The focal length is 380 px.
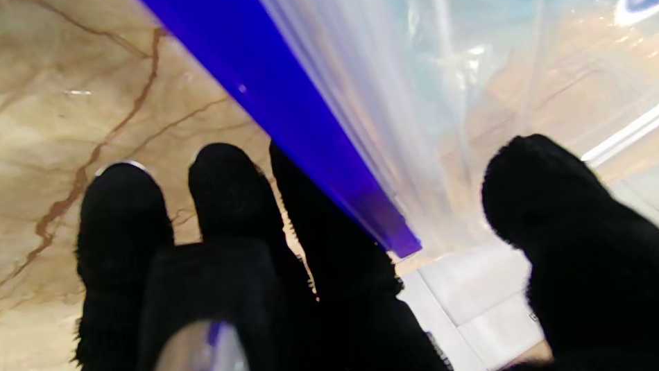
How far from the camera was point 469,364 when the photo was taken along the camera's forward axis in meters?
0.38

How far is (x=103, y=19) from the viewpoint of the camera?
0.330 ft

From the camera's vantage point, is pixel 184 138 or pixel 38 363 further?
pixel 38 363

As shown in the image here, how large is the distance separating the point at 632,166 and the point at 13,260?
617 millimetres

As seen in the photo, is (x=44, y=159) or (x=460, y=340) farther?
(x=460, y=340)

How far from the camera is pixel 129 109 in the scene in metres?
0.12

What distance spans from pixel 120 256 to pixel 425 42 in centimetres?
12.1

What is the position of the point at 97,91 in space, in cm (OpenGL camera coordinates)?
(-7.2, 2.9, -11.4)

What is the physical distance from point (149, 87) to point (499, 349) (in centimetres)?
41.1

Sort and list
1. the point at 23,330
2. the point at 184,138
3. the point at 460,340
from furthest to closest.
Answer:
the point at 460,340, the point at 23,330, the point at 184,138

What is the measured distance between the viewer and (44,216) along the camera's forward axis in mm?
137

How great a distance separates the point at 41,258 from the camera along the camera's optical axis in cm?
15.1

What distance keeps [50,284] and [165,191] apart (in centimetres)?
7.4

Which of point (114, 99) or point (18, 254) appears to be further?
point (18, 254)

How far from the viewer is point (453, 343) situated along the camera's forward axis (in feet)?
1.28

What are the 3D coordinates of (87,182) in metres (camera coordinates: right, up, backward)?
(-0.090, 0.001, -0.136)

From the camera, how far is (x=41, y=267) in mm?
155

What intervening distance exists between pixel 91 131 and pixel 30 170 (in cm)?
2.5

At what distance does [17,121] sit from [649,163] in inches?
26.47

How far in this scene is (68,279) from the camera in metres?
0.17

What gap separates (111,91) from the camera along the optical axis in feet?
0.38

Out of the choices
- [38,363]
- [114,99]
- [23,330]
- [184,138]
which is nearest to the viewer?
[114,99]

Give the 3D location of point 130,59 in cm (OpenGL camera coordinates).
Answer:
(-6.0, 3.8, -11.2)
